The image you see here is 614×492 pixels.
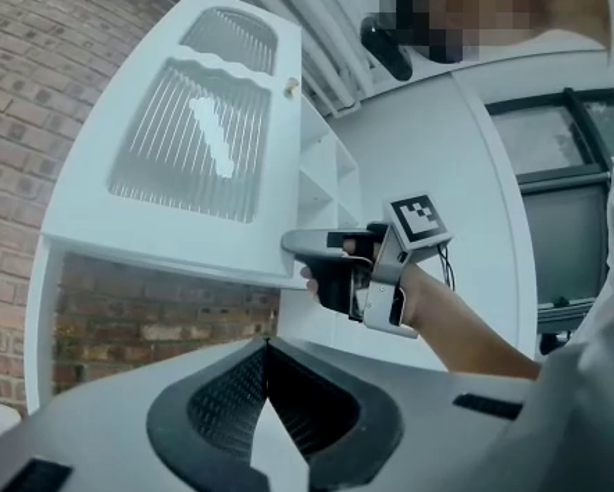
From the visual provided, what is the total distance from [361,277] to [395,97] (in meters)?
1.74

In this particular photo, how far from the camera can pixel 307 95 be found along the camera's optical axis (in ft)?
4.65

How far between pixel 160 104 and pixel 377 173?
1.36 metres

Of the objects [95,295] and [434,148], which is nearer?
[95,295]

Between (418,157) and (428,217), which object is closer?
(428,217)

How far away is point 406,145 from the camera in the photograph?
1.30m

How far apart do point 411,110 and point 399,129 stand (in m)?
0.19

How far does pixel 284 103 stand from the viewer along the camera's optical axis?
310 mm

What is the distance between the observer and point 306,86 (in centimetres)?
135.1

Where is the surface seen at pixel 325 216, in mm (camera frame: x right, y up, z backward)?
(69, 108, -764)

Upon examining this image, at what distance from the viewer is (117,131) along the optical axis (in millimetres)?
174

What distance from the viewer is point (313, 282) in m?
0.28

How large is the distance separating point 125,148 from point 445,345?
18.04 inches

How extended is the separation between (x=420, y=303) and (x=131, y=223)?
0.34 m

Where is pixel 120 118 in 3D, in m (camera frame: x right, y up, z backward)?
(-0.231, 0.165, -0.175)

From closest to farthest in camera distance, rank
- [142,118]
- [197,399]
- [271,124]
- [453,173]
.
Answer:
[197,399]
[142,118]
[271,124]
[453,173]

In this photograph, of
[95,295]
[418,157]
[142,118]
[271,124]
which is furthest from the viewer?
[418,157]

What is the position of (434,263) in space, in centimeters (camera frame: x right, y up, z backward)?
(67.1, -9.3, -106.2)

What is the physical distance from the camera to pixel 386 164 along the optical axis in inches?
52.78

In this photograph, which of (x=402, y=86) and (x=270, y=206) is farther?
(x=402, y=86)

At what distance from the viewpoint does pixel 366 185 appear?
4.540 feet

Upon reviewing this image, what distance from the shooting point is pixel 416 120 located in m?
1.29

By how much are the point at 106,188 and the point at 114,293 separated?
37.4cm
